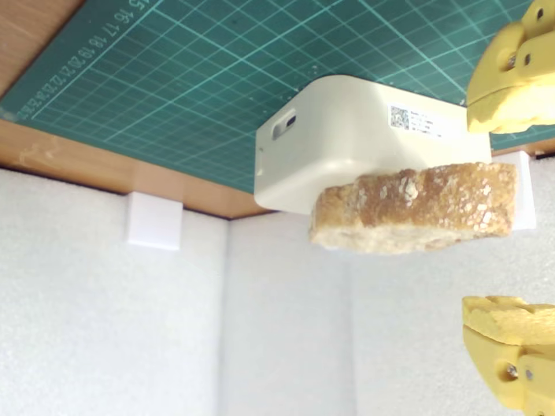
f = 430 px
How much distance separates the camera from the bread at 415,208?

22.8 centimetres

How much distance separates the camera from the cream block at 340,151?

25.9 centimetres

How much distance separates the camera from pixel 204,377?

59.3 centimetres

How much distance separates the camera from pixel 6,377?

41.3 centimetres

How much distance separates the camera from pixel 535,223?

38.8 centimetres

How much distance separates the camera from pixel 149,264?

55.6 centimetres

